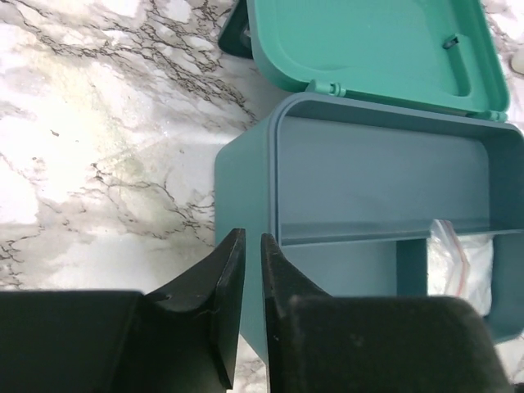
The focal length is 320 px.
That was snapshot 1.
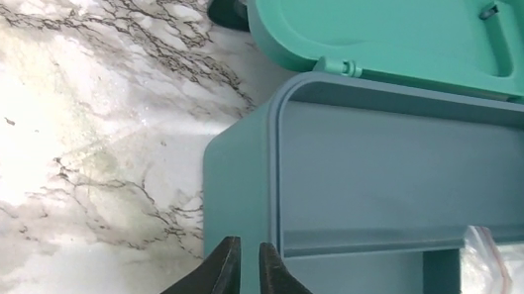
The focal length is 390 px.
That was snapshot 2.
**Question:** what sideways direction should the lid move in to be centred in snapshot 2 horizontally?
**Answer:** left

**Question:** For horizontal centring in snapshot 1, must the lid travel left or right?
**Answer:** left

